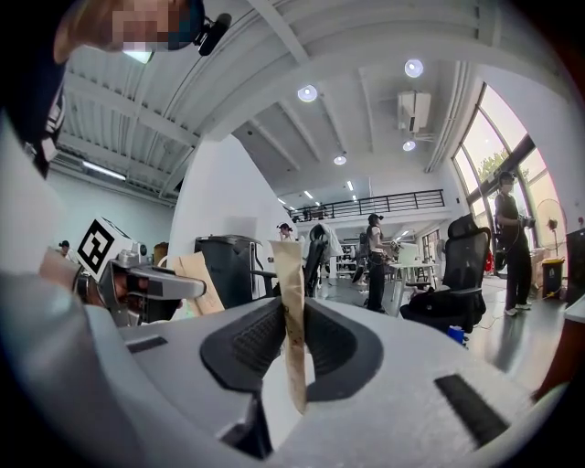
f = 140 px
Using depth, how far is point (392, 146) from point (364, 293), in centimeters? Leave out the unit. 596.0
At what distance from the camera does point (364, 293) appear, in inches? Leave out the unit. 118.0
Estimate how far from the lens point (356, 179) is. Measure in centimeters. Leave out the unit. 619.0
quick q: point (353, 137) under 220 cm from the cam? no
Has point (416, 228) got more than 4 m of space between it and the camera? yes
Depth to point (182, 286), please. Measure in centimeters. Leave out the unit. 14.0
